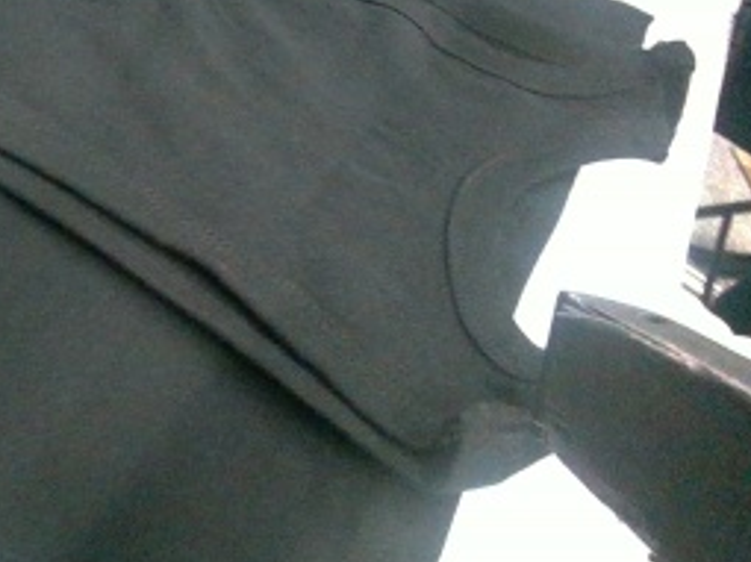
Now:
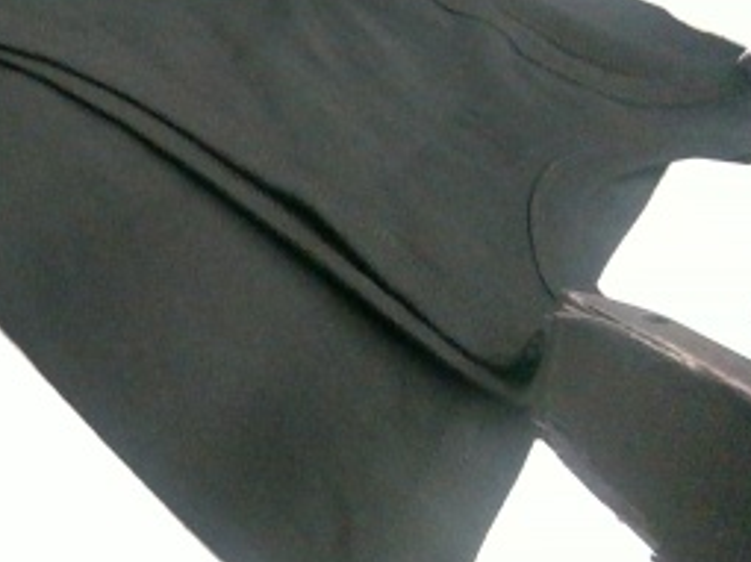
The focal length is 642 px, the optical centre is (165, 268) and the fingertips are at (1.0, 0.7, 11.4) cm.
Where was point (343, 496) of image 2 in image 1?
out of view
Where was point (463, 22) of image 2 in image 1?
[374, 10]
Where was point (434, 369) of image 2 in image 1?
[347, 447]
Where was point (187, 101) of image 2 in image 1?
[65, 145]
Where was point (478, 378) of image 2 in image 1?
[394, 462]
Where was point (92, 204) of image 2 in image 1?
out of view
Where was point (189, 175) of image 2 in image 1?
[71, 236]
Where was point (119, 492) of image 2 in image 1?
out of view
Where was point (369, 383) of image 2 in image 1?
[275, 467]
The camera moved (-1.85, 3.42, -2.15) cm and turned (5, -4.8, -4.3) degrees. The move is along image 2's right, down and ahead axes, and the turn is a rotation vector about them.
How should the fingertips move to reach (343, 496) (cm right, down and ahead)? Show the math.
In image 1: out of view, so can't triangulate
Depth by eye ≈ 14.8 cm
Right of the camera = (x - centre x) · depth / focal length = (343 - 165) · 14.8 / 642 = 4.1 cm
Down from the camera = (y - centre y) · depth / focal length = (496 - 268) · 14.8 / 642 = 5.3 cm
Offset = (right, down, depth) - fingertips = (4.1, 5.3, 14.8) - (1.0, 0.7, 11.4) = (3.1, 4.6, 3.4) cm
Between the fingers? no
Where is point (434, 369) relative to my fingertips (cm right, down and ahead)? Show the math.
In image 1: (347, 447)
Lens distortion: small
Without the rotation = (347, 447) rotated by (-5, 4.8, 4.3) degrees = (396, 531)
Disparity in y = 531 - 369 = 162 px
Pixels from centre = 531 - 268 = 263 px
Depth = (focal length · move down - pixels from centre · move ahead) / disparity = (642 · 3.42 - 263 · (-2.15)) / 162 = (2195.64 - (-565.45)) / 162 = 2761.09 / 162 = 17.0 cm
Right of the camera = (x - centre x) · depth / focal length = (434 - 165) · 17.0 / 642 = 7.1 cm
Down from the camera = (y - centre y) · depth / focal length = (369 - 268) · 17.0 / 642 = 2.7 cm
Offset = (right, down, depth) - fingertips = (7.1, 2.7, 17.0) - (1.0, 0.7, 11.4) = (6.1, 2.0, 5.6) cm
Between the fingers? no
